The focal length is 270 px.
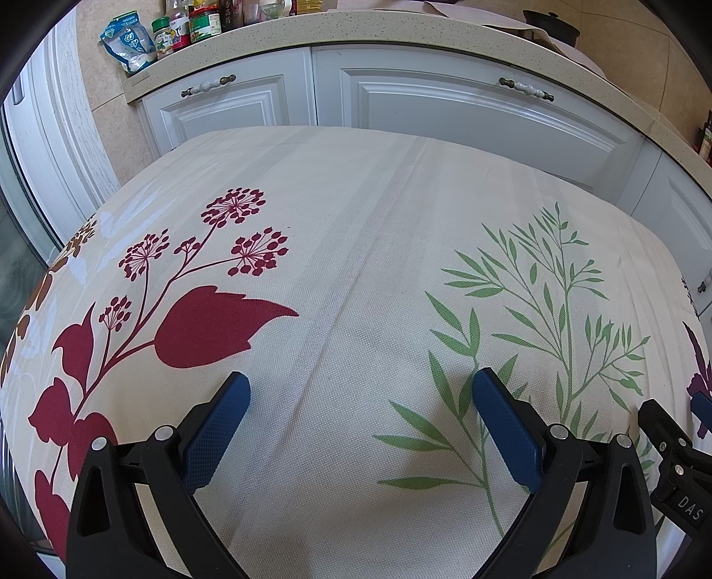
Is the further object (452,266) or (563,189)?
(563,189)

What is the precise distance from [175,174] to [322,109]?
0.303 meters

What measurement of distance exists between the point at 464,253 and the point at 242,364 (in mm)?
137

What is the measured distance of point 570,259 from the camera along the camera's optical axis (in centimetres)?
15.5

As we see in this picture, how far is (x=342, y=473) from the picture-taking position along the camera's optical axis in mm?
88

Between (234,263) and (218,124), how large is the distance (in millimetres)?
455

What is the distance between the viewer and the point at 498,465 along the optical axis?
0.281 ft

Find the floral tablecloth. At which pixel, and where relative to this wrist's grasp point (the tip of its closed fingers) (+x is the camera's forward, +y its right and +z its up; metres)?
(356, 249), offset (0.027, -0.002, 0.063)

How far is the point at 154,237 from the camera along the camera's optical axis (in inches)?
6.90

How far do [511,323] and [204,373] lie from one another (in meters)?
0.156

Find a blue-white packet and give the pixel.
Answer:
[129, 42]

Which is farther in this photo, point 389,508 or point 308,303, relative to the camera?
point 308,303

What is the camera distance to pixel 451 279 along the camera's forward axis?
143mm

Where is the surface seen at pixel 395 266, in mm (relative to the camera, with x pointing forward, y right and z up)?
(149, 20, 17)

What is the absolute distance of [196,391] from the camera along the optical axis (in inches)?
4.18

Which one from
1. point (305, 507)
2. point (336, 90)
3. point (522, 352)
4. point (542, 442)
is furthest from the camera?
point (336, 90)

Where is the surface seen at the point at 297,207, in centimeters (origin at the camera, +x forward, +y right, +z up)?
(18.6, -4.5, 6.5)

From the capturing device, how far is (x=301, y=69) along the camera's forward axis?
33.7 cm

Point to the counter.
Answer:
(400,38)

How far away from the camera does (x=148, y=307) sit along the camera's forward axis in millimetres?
134
